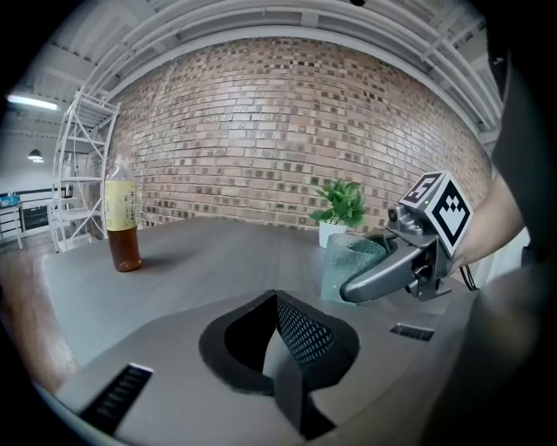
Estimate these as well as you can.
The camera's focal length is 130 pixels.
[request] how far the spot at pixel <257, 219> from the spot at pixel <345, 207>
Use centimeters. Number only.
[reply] 49.6
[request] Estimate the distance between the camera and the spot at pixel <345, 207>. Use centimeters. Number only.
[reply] 42.4
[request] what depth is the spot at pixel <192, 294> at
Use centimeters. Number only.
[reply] 17.3
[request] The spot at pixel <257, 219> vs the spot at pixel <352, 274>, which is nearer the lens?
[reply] spot at pixel <352, 274>
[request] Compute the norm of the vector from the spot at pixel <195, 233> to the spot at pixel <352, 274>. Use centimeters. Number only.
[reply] 50.7
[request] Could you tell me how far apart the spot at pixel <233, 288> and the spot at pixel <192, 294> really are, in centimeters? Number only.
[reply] 6.9
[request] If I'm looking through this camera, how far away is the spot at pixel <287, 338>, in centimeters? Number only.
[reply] 7.7
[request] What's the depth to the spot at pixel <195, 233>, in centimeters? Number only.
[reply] 45.0
